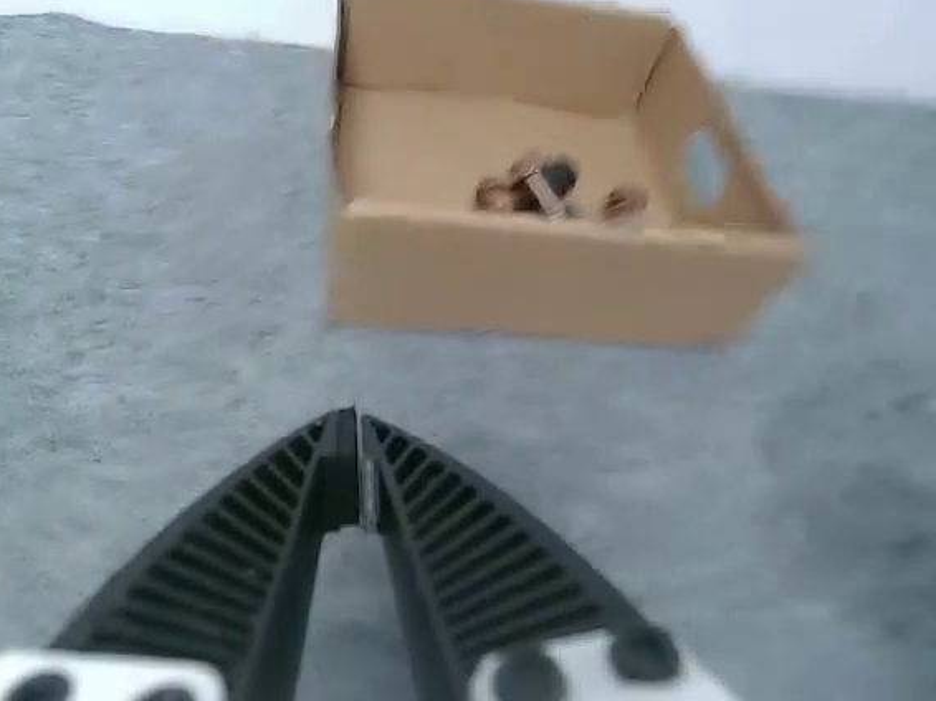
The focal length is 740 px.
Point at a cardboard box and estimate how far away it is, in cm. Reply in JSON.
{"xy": [460, 80], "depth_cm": 43.8}
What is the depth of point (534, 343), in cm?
32.8
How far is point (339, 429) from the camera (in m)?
0.13
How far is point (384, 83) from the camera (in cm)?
43.3
